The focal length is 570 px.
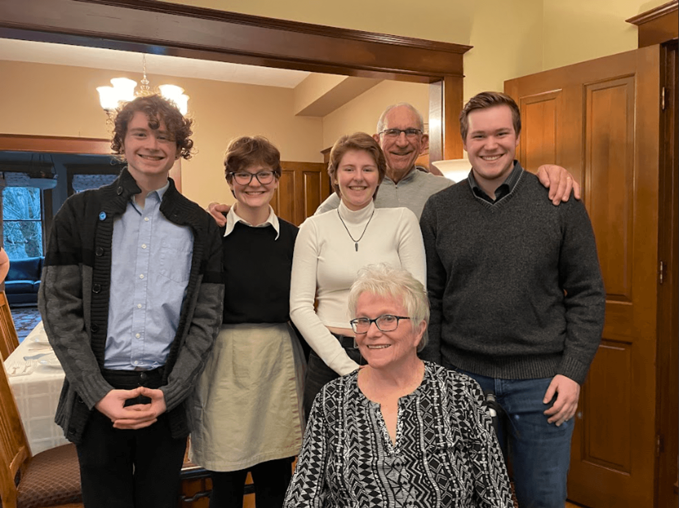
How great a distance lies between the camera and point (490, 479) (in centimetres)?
138

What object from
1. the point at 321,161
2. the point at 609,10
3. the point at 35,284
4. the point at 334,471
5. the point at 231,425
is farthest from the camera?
the point at 35,284

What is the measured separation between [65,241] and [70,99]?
4.78 meters

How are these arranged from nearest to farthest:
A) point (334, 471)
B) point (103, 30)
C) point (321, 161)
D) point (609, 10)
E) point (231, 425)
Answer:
point (334, 471), point (231, 425), point (103, 30), point (609, 10), point (321, 161)

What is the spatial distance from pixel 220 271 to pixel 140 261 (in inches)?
9.4

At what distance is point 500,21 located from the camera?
128 inches

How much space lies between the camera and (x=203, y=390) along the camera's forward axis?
5.95ft

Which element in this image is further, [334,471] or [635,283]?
[635,283]

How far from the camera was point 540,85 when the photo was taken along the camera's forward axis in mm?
3008

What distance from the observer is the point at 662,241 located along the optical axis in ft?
8.43

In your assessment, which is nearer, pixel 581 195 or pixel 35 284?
pixel 581 195

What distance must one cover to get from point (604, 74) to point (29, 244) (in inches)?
465

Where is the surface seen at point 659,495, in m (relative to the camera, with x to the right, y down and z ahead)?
(1.48, 1.11, 2.61)

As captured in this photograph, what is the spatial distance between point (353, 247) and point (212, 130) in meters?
4.81

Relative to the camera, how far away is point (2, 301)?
351cm

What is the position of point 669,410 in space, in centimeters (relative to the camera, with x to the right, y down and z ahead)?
(150, 71, 257)

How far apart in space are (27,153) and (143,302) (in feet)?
32.0

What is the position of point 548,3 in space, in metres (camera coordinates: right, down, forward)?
(1.22, -1.46, 3.30)

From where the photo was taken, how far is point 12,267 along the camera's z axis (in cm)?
1092

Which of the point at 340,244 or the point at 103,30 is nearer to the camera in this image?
the point at 340,244

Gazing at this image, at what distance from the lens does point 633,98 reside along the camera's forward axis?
2.61m

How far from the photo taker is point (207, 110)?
20.3 feet

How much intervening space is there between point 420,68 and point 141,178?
6.21ft
